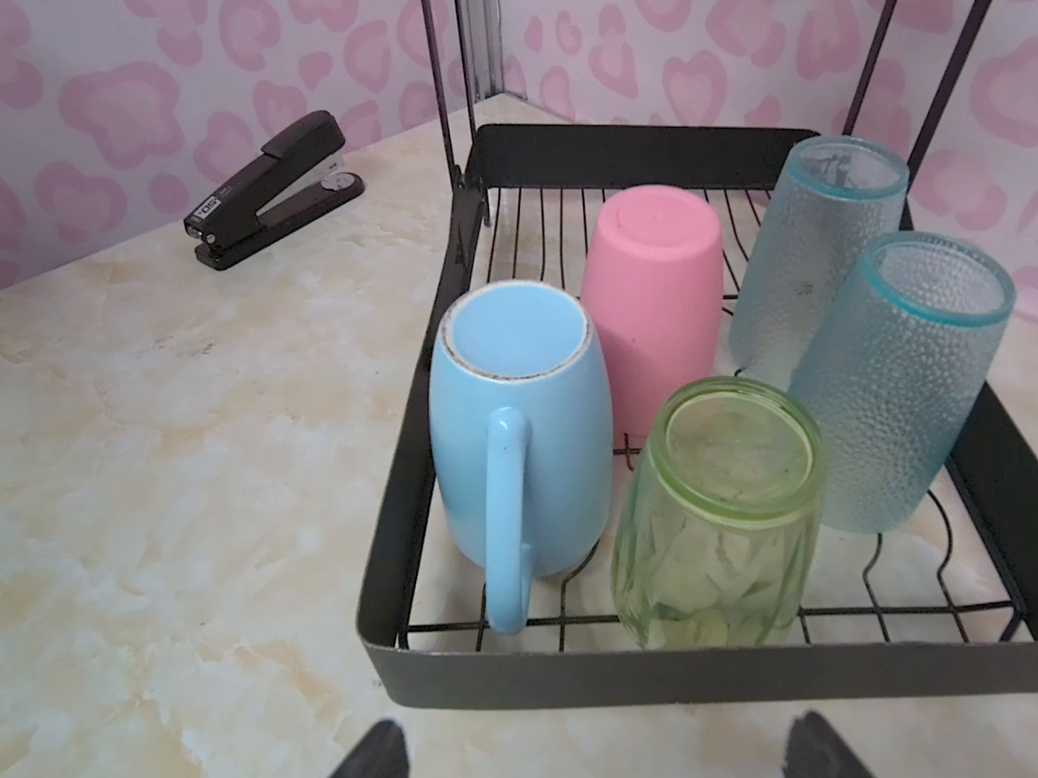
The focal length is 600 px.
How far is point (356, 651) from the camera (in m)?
0.274
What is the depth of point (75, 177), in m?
0.509
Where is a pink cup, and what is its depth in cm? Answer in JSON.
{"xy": [653, 266], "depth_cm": 26.3}
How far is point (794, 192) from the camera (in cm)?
29.5
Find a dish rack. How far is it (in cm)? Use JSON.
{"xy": [966, 602], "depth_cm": 27.7}
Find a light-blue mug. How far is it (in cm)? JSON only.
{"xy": [522, 418], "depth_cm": 20.9}
